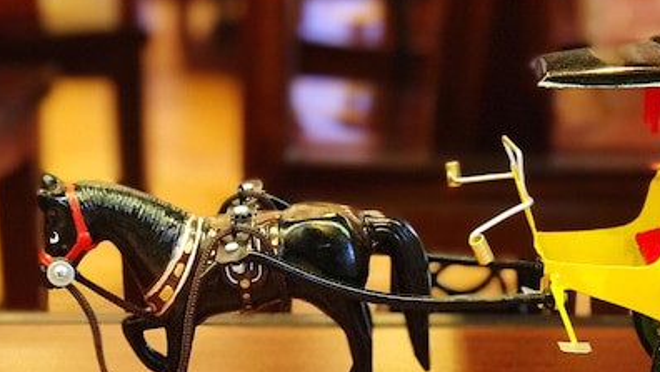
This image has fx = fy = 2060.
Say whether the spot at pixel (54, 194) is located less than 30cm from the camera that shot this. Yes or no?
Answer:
no
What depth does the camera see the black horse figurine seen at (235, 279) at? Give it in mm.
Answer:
699mm
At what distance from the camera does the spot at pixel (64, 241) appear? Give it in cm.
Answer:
68.6cm
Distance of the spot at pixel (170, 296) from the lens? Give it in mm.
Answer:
697mm
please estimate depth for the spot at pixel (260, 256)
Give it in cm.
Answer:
69.4cm
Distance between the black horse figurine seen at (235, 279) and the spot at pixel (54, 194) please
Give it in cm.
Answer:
6.7cm
